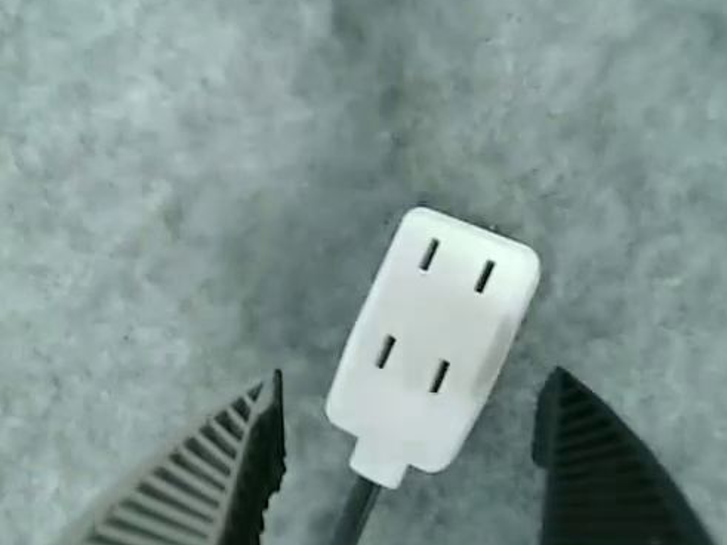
(1) Camera distance of the point at (x=157, y=520)?
[A] 5.3 centimeters
[B] 3.2 centimeters
[C] 2.0 centimeters
[D] 8.5 centimeters
Solution: [D] 8.5 centimeters
(2) Check if the point at (x=51, y=483) is closer to camera than the point at (x=707, y=430).
[A] Yes
[B] No
Solution: [B] No
(3) From this vantage point, how far off is the point at (x=529, y=168)?
[A] 6.9 centimeters
[B] 33.3 centimeters
[C] 15.2 centimeters
Solution: [C] 15.2 centimeters
(4) How far is the point at (x=317, y=144) beyond the point at (x=153, y=498) as seen from the camera?
[A] 15.4 centimeters
[B] 7.7 centimeters
Solution: [B] 7.7 centimeters
(5) From where this photo was taken, how far away is the point at (x=473, y=102)?
[A] 8.0 centimeters
[B] 15.7 centimeters
Solution: [B] 15.7 centimeters
